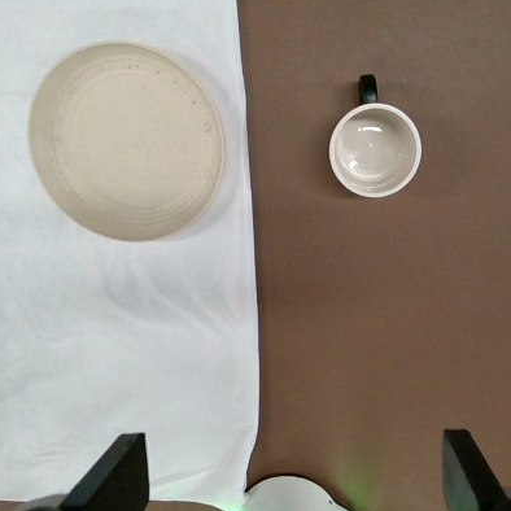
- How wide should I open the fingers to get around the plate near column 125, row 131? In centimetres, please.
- approx. 22 cm
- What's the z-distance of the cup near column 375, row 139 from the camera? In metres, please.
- approx. 0.59 m
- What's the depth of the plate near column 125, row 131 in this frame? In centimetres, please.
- approx. 59 cm
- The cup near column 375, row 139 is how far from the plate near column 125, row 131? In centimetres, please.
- approx. 29 cm
